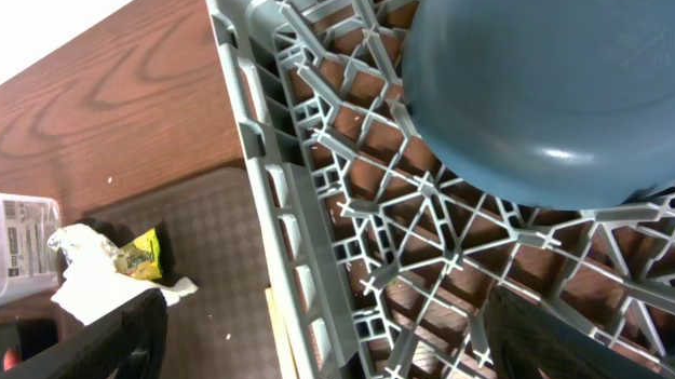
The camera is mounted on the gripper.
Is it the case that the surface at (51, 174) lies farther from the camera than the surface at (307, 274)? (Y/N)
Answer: Y
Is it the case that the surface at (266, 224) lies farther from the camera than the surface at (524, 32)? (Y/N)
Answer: Y
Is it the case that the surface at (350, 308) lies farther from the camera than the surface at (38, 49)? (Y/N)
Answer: N
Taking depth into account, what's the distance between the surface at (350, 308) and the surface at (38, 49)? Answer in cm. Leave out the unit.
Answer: 54.7
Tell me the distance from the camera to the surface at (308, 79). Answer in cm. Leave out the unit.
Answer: 26.2
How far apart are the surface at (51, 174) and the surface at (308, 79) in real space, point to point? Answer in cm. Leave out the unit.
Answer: 41.9
